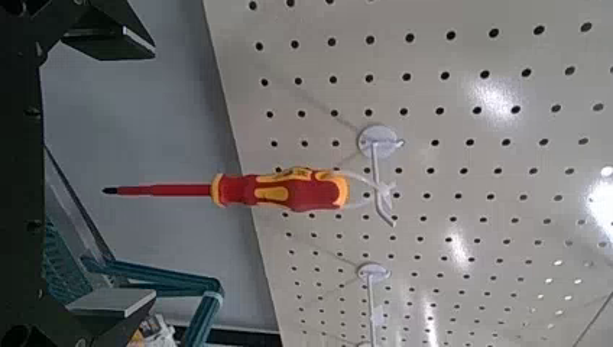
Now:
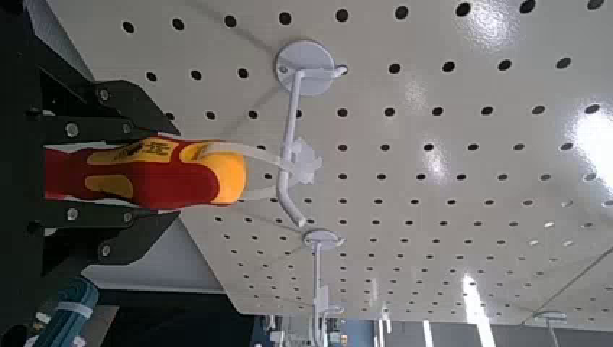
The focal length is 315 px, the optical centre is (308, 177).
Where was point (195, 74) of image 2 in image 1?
[304, 143]
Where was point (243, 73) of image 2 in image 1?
[336, 143]
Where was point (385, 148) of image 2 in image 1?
[426, 196]
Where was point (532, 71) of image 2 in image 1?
[525, 146]
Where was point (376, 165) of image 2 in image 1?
[420, 209]
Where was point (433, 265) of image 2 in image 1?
[464, 301]
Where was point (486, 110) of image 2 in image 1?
[497, 171]
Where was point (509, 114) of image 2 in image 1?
[513, 174]
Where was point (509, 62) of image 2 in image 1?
[509, 140]
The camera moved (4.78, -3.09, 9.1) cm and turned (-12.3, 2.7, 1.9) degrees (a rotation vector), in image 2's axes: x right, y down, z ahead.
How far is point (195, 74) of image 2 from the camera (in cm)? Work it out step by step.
In image 1: (304, 143)
Lens distortion: small
Corrected for the turn = (304, 143) rotated by (12.3, -2.7, -1.9) degrees = (286, 72)
Disparity in x = 286 - 195 = 91 px
Pixels from centre = 286 - 308 = -22 px
Depth = (focal length × move right - pixels from centre × move ahead) / disparity = (315 × 4.78 - (-22) × 9.1) / 91 = (1505.7 - (-200.2)) / 91 = 1705.9 / 91 = 18.7 cm
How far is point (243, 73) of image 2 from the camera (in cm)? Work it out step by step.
In image 1: (336, 143)
Lens distortion: small
Corrected for the turn = (336, 143) rotated by (12.3, -2.7, -1.9) degrees = (320, 71)
Disparity in x = 320 - 243 = 77 px
Pixels from centre = 320 - 308 = 12 px
Depth = (focal length × move right - pixels from centre × move ahead) / disparity = (315 × 4.78 - 12 × 9.1) / 77 = (1505.7 - 109.2) / 77 = 1396.5 / 77 = 18.1 cm
